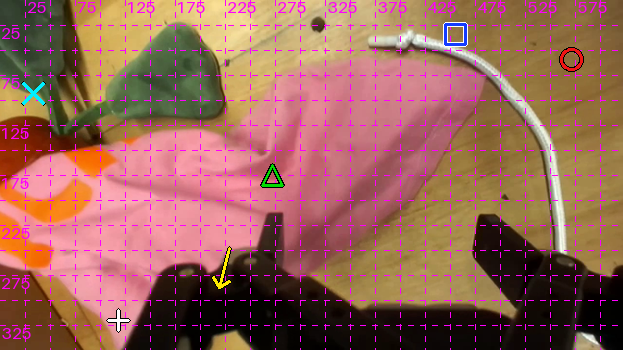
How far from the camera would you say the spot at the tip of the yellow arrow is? 4.4 inches
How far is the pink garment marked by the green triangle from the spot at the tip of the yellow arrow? 4.7 inches
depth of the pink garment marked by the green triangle 8.9 inches
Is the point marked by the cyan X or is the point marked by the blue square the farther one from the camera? the point marked by the cyan X
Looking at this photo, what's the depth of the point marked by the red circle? 8.4 inches
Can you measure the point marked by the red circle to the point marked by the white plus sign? 12.6 inches
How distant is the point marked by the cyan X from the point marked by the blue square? 12.3 inches
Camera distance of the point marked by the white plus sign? 8.8 inches
